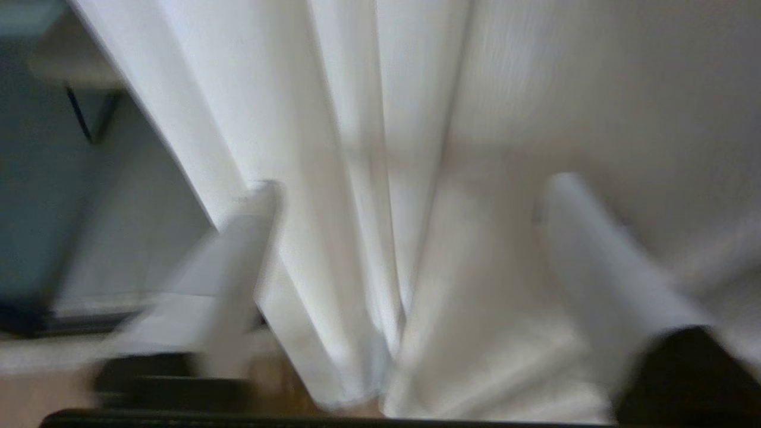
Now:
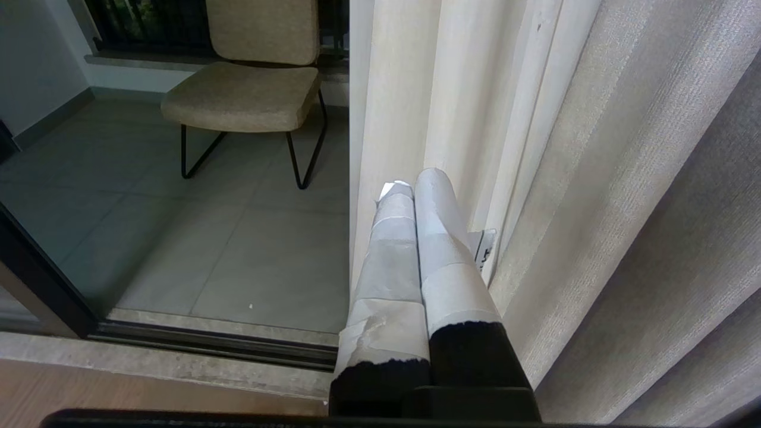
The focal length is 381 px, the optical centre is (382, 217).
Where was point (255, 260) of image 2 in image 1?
[194, 223]
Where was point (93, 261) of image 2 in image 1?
[15, 253]
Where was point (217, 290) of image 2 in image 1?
[160, 262]
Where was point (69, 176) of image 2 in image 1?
out of view
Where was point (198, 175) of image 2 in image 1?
[108, 139]
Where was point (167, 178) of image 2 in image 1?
[72, 142]
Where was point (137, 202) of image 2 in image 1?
[45, 177]
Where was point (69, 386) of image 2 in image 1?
[32, 386]
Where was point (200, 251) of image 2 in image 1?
[132, 222]
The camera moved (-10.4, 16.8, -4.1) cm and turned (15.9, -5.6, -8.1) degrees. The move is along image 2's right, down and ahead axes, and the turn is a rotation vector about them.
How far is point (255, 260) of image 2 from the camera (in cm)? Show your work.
Same point in image 1: (194, 223)
Lens distortion: small
Corrected for the turn = (194, 223) rotated by (-15.9, 5.6, 8.1) degrees = (227, 305)
Shift in y = 305 - 260 = 45 px
Pixels from centre = 305 - 217 = 88 px
Depth = (focal length * move down - pixels from centre * move ahead) / shift = (381 * 16.8 - 88 * (-4.1)) / 45 = (6400.8 - (-360.8)) / 45 = 6761.6 / 45 = 150.3 cm
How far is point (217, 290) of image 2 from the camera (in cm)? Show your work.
Same point in image 1: (160, 262)
Lens distortion: small
Corrected for the turn = (160, 262) rotated by (-15.9, 5.6, 8.1) degrees = (184, 339)
Shift in y = 339 - 290 = 49 px
Pixels from centre = 339 - 217 = 122 px
Depth = (focal length * move down - pixels from centre * move ahead) / shift = (381 * 16.8 - 122 * (-4.1)) / 49 = (6400.8 - (-500.2)) / 49 = 6901 / 49 = 140.8 cm
